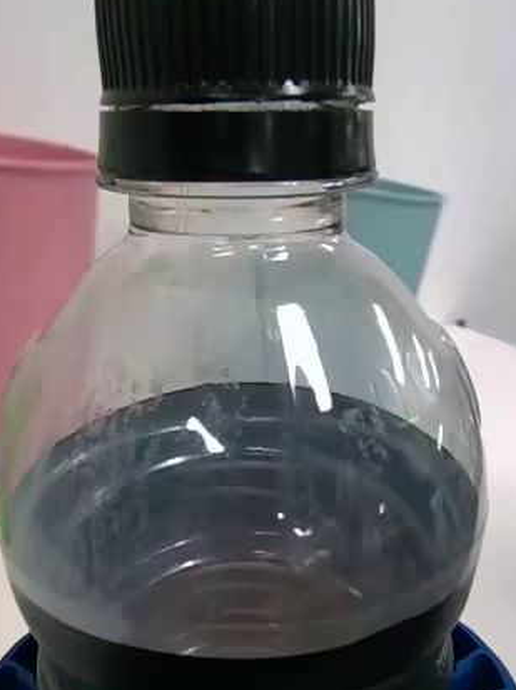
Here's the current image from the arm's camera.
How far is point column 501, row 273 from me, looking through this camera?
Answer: approx. 110.0 cm
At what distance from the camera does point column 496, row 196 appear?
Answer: approx. 99.7 cm
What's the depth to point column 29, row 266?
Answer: approx. 37.2 cm
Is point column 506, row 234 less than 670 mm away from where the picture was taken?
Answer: no
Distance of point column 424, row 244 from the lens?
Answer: approx. 55.3 cm
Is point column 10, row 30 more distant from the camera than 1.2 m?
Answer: no
